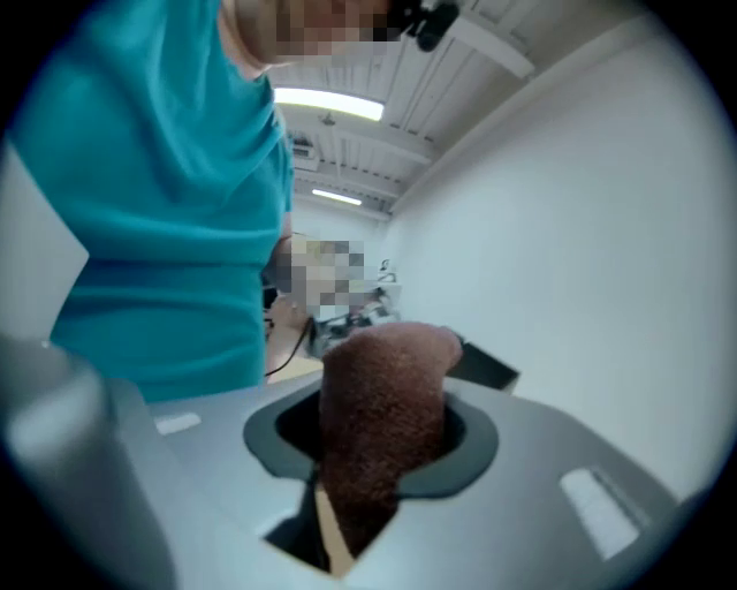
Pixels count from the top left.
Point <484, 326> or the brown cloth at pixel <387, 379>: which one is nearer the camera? The brown cloth at pixel <387, 379>
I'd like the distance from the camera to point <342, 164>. 10.3ft
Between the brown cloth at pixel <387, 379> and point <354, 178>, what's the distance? 13.0ft
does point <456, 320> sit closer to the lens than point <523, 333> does No
